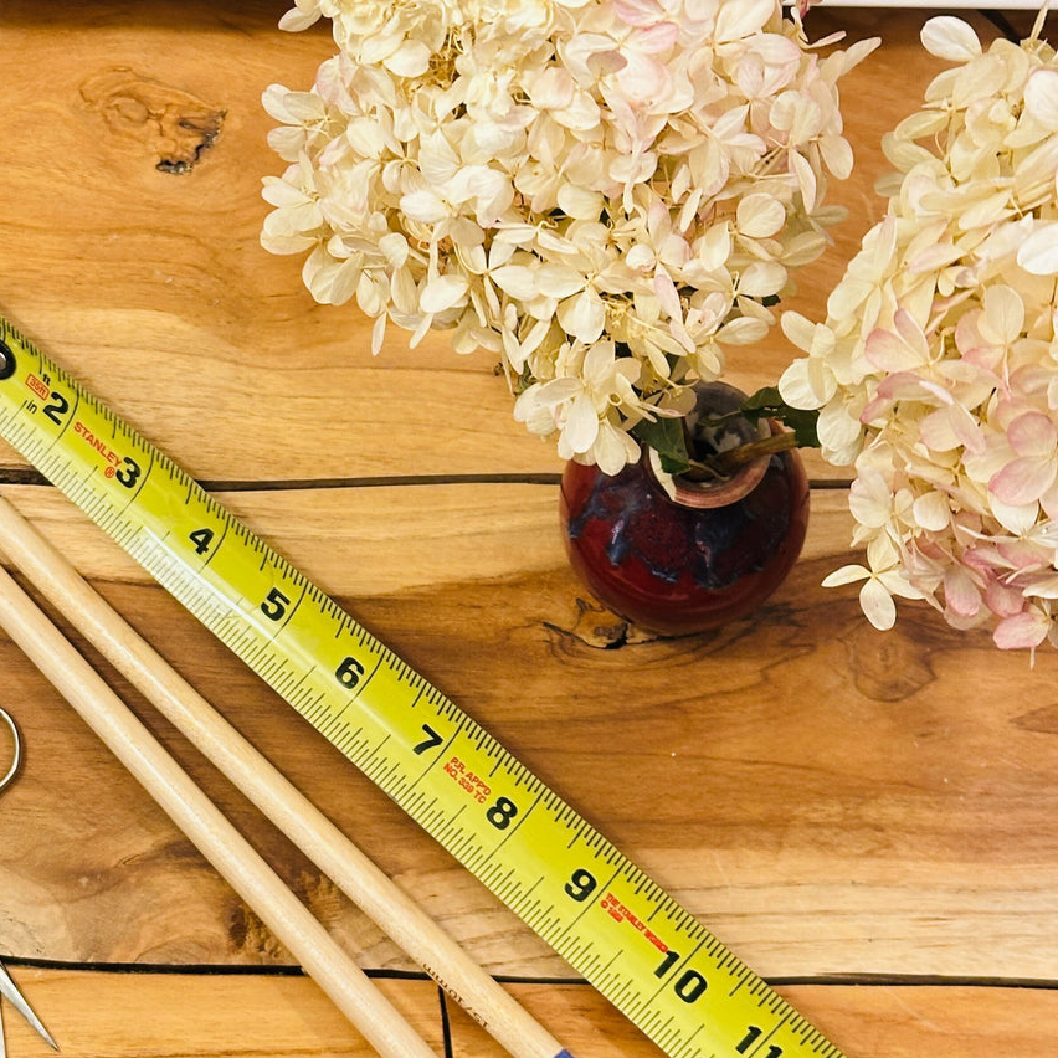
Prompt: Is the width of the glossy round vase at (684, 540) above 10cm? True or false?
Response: false

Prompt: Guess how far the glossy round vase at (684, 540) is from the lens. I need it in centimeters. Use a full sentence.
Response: From the lens, the glossy round vase at (684, 540) is about 43.9cm away.

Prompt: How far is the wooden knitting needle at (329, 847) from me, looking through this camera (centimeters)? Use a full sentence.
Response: The z-distance from the camera to the wooden knitting needle at (329, 847) is 46.7cm.

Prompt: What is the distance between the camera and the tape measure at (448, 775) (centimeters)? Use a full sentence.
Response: In this image, the depth of the tape measure at (448, 775) is roughly 47.2cm.

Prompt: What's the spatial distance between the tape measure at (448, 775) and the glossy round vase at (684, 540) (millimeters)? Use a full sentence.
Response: The glossy round vase at (684, 540) lies at a distance from the tape measure at (448, 775) of about 84mm.

